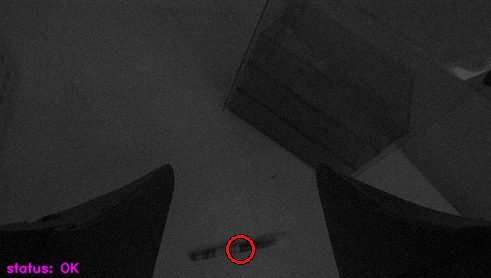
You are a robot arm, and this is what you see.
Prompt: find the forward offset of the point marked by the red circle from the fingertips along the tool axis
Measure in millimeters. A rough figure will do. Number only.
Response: 10

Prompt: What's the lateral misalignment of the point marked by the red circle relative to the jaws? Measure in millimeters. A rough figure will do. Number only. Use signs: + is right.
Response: -6

